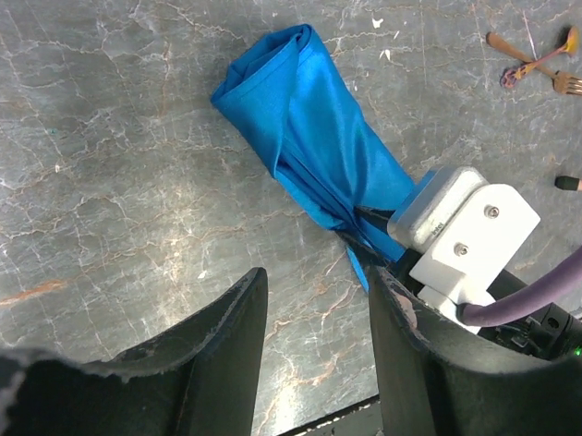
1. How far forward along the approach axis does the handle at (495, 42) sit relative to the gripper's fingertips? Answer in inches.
About 12.0 inches.
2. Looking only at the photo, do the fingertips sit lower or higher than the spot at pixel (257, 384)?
The fingertips are higher in the photo.
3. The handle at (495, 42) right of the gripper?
yes
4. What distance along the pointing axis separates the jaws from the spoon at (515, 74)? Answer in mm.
Approx. 309 millimetres.
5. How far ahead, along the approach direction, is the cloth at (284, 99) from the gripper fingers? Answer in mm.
126 millimetres more.
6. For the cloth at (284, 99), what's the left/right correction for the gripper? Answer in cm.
Probably 1.9 centimetres left.
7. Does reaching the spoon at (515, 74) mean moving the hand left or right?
My answer: right.
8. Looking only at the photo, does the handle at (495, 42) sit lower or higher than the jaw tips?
In the photo, the handle at (495, 42) appears higher than the jaw tips.
